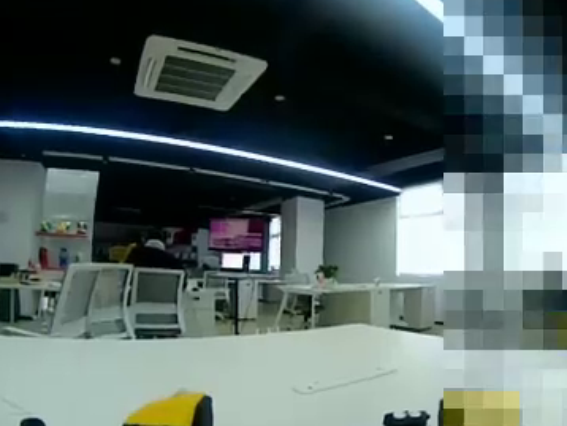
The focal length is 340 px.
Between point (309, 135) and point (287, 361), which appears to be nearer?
point (287, 361)

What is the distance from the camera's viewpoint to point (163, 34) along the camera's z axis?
6.194 feet

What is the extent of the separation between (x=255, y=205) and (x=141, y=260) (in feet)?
13.484

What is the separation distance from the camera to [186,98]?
8.904 ft

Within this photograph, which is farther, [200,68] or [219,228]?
[219,228]

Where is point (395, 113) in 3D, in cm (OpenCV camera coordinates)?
(117.2, -109.4, 335.4)

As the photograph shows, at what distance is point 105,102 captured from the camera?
2.989 meters

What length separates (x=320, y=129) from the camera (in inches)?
151.40

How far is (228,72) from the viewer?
2.351 m

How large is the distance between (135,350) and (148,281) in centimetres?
168.2

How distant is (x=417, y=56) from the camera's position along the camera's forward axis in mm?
2355

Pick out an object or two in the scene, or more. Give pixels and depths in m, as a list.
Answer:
- white table [333,387]: 0.660 m

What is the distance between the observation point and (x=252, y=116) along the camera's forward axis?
11.630 feet

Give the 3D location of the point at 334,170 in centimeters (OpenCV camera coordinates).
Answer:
(77.9, -65.9, 507.0)

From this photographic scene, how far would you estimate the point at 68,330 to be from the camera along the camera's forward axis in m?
1.343

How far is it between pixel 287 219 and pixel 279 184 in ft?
2.378

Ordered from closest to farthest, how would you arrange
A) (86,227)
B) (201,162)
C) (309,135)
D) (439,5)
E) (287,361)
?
(287,361) → (439,5) → (86,227) → (309,135) → (201,162)

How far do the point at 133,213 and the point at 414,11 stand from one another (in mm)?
5536
